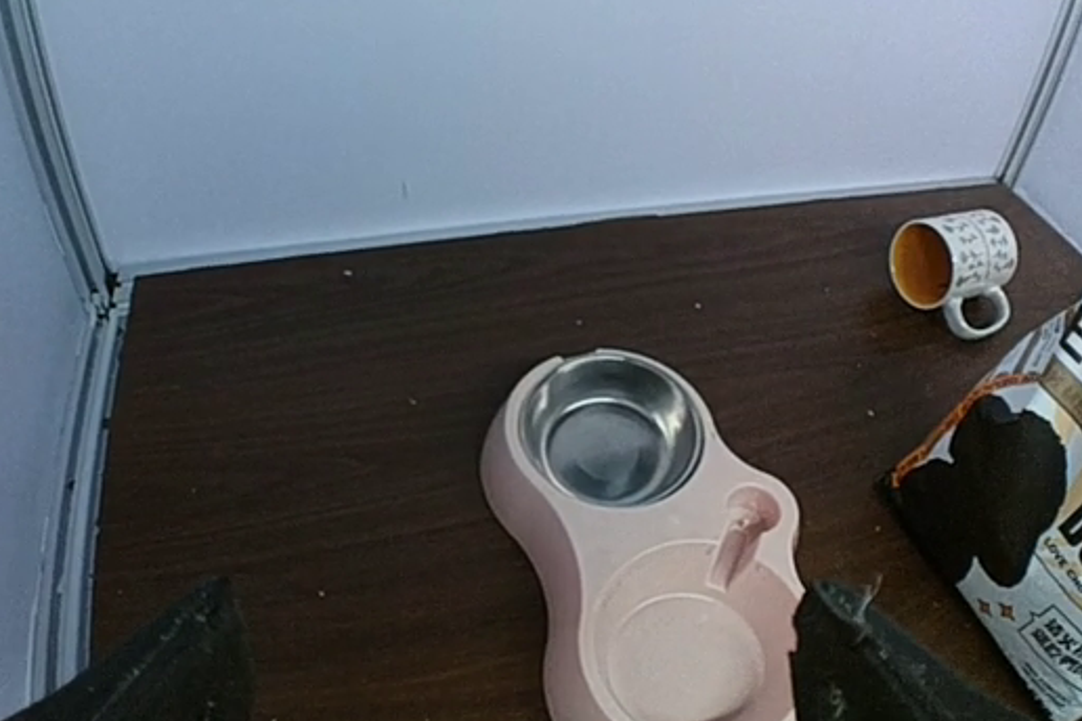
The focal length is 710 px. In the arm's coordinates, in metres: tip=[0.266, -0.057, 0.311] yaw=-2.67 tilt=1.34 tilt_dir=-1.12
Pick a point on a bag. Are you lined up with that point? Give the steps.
Bag: pixel (1030, 497)
Where the gripper would land, going straight down: below the image
Offset right in the image ≈ 0.296 m
Offset up in the image ≈ 0.124 m
Image right, in the arm's axes = (cos(yaw), sin(yaw)) = (cos(-2.67), sin(-2.67)) = (-0.891, -0.454)
Image up, in the arm's axes = (-sin(yaw), cos(yaw)) = (0.454, -0.891)
Move = offset right × image right + offset up × image up = 0.296 × (-0.891, -0.454) + 0.124 × (0.454, -0.891) = (-0.207, -0.245) m
Goal = tip + move = (0.266, -0.057) + (-0.207, -0.245) = (0.059, -0.302) m
Length of the move = √((-0.207)² + (-0.245)²) = 0.321 m
Lined up (within 0.02 m)? 0.321 ≥ 0.02, so no
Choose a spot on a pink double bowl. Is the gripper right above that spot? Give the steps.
Pink double bowl: pixel (657, 539)
Where the gripper would land, going straight down: below the image
Offset right in the image ≈ 0.090 m
Offset up in the image ≈ 0.159 m
Image right, in the arm's axes = (cos(yaw), sin(yaw)) = (cos(-2.67), sin(-2.67)) = (-0.891, -0.454)
Image up, in the arm's axes = (-sin(yaw), cos(yaw)) = (0.454, -0.891)
Move = offset right × image right + offset up × image up = 0.090 × (-0.891, -0.454) + 0.159 × (0.454, -0.891) = (-0.008, -0.183) m
Goal = tip + move = (0.266, -0.057) + (-0.008, -0.183) = (0.258, -0.240) m
Length of the move = √((-0.008)² + (-0.183)²) = 0.183 m
Lined up (within 0.02 m)? 0.183 ≥ 0.02, so no
